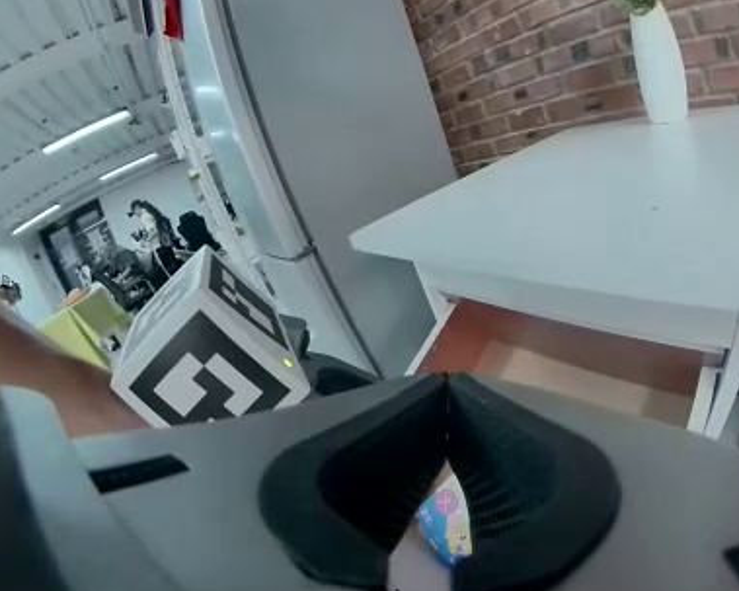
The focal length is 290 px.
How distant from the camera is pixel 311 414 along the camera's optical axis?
8.2 centimetres

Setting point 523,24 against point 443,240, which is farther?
point 523,24

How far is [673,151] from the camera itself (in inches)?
6.27

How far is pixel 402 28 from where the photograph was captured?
615 mm

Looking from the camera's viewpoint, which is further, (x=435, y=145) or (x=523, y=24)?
(x=435, y=145)

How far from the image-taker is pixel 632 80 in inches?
12.97

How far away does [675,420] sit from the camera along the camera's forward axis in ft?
0.590

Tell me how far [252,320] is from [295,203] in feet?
1.661

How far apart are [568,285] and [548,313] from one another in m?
0.120

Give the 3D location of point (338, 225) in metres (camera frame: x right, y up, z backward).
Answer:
(-0.073, 0.154, -0.659)

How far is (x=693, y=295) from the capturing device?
65mm

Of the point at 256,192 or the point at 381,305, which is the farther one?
the point at 381,305

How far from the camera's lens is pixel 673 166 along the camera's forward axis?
0.138 meters

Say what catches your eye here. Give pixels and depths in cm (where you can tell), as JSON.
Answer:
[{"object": "box", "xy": [443, 517]}, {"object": "tall grey cabinet", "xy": [285, 94], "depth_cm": 53.3}]

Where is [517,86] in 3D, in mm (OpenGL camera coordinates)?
(348, 516, -549)

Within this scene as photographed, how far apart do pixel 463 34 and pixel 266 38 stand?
509 mm

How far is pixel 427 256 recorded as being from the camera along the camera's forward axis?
8.06 inches

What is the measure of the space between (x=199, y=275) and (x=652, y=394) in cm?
37.2
